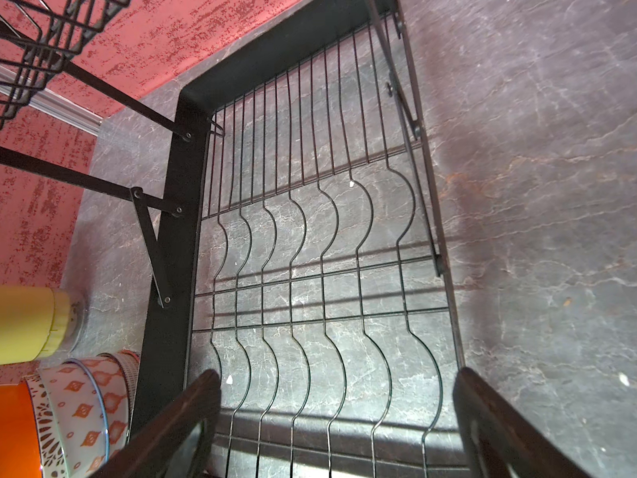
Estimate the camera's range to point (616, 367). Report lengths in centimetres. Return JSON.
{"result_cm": 15.4}
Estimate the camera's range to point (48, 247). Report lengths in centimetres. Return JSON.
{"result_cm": 63.0}
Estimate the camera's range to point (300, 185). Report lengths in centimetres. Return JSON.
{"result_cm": 28.2}
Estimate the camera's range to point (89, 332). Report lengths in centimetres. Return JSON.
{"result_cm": 48.5}
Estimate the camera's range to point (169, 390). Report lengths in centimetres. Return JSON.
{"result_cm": 28.6}
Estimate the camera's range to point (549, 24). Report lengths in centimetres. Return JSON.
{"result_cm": 20.7}
